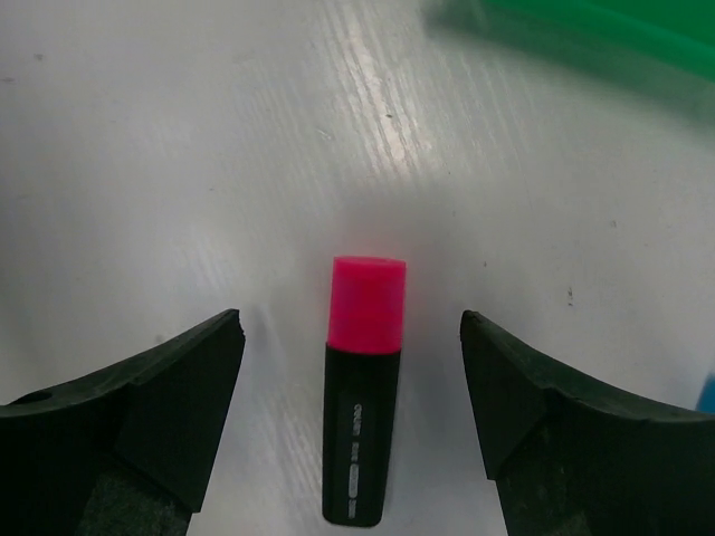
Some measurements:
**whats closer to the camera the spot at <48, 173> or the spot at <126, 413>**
spot at <126, 413>

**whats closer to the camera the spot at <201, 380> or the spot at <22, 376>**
spot at <201, 380>

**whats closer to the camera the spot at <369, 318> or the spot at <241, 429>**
spot at <369, 318>

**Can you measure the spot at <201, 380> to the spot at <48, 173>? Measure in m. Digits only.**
0.115

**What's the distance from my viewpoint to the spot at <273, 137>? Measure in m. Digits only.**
0.159

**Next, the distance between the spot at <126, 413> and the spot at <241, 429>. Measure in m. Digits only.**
0.105

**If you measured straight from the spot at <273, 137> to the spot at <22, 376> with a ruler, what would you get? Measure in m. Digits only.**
0.141

